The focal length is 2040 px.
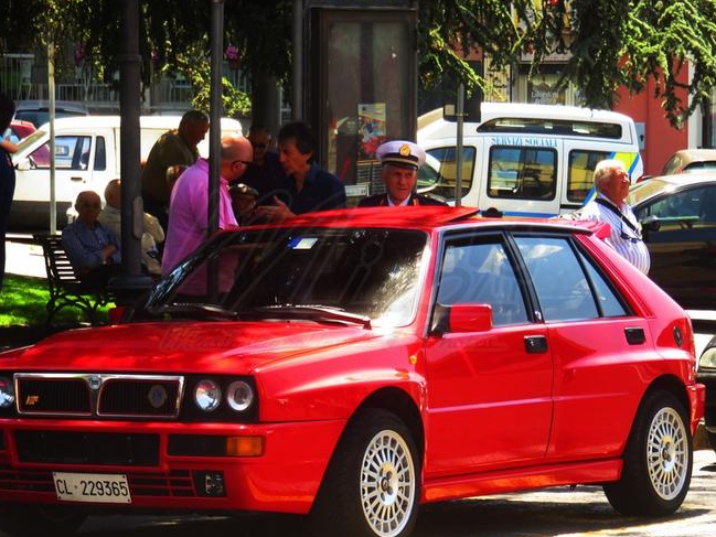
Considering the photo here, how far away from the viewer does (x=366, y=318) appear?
8875mm

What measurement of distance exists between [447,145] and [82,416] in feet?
70.9

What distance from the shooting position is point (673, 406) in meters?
10.2

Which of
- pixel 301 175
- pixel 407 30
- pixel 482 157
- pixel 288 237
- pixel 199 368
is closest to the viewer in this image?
pixel 199 368

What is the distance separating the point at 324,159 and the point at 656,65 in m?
3.63

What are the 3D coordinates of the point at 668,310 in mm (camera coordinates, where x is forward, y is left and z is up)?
(10499, -1595, -216)

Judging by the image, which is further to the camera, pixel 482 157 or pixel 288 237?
pixel 482 157

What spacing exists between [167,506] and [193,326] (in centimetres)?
111

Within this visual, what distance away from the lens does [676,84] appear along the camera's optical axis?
17.9 m

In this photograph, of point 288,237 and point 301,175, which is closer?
point 288,237

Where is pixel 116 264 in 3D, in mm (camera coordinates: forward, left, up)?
(17270, 2053, 38)

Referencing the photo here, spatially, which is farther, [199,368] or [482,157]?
[482,157]

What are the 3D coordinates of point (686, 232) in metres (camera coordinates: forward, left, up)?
(23.45, -3.78, 0.42)

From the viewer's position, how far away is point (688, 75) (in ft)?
60.5

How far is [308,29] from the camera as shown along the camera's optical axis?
50.6 feet

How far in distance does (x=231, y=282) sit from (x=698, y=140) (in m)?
37.6

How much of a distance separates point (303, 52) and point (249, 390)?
8.01 m

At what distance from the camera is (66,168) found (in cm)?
3291

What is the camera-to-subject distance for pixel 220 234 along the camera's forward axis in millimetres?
9977

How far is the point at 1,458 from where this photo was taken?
8.37 metres

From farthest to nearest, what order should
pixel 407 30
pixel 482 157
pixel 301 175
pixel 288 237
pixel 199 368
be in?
pixel 482 157 > pixel 407 30 > pixel 301 175 > pixel 288 237 > pixel 199 368

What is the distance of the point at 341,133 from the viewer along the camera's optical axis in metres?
15.6

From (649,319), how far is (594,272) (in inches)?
15.3
